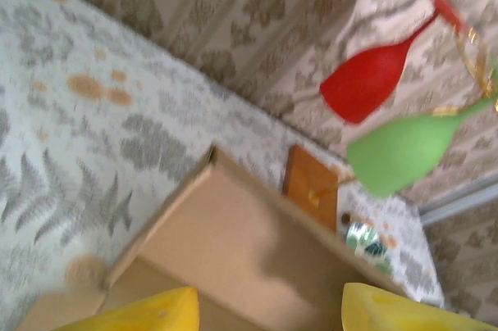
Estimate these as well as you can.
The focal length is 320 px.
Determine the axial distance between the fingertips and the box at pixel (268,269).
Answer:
7.8 inches.
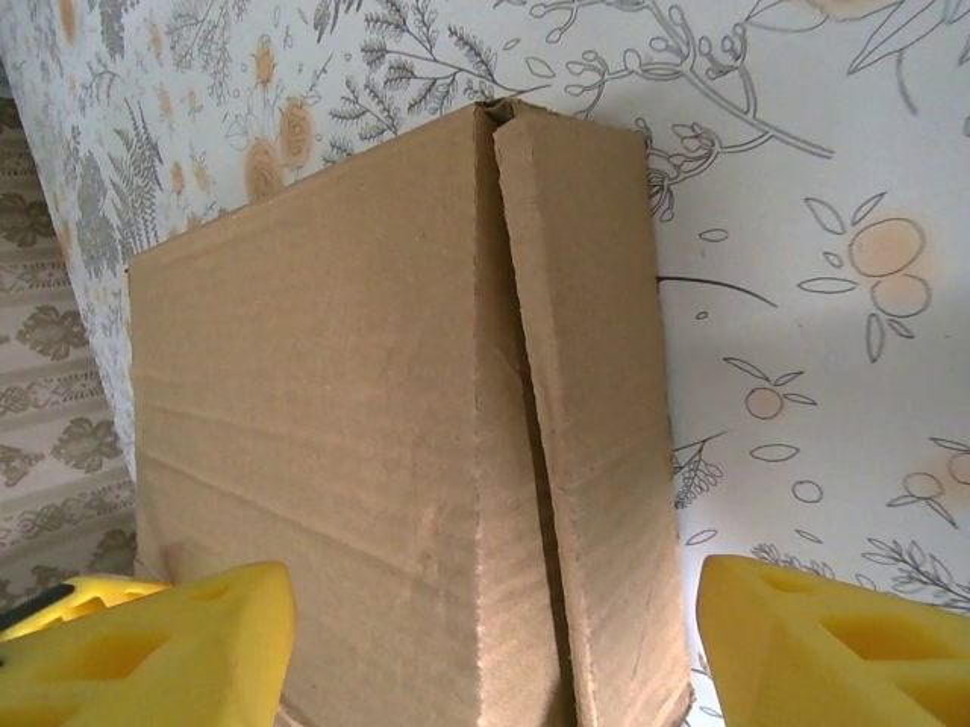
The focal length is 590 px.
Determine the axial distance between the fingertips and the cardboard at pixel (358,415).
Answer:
2.3 inches.
